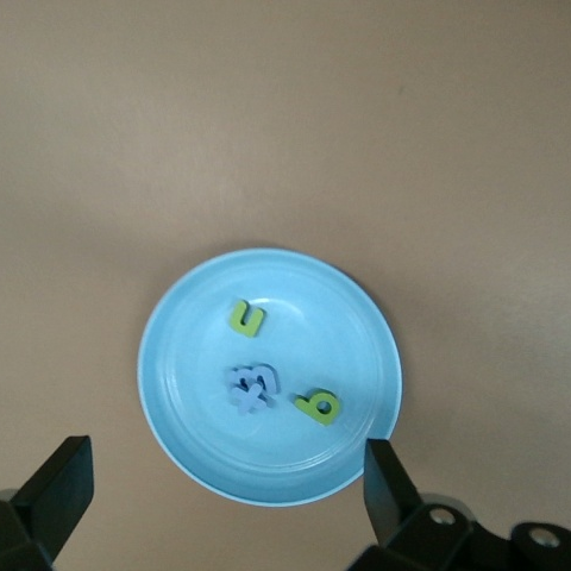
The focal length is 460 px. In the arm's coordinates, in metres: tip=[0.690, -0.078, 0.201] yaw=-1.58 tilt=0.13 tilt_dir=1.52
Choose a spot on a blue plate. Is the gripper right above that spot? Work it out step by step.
Blue plate: pixel (326, 339)
Going straight down, the gripper lands at: (277, 349)
Gap right in the image ≈ 0.038 m
Gap up in the image ≈ 0.008 m
Image right, in the arm's axes = (cos(yaw), sin(yaw)) = (cos(-1.58), sin(-1.58)) = (-0.009, -1.000)
Image up, in the arm's axes = (-sin(yaw), cos(yaw)) = (1.000, -0.009)
Move = gap right × image right + gap up × image up = 0.038 × (-0.009, -1.000) + 0.008 × (1.000, -0.009) = (0.008, -0.038) m
New position = tip + move = (0.690, -0.078) + (0.008, -0.038) = (0.698, -0.116) m
Distance to move = √(0.008² + (-0.038)²) = 0.039 m
Lined up (within 0.02 m)? 0.039 ≥ 0.02, so no
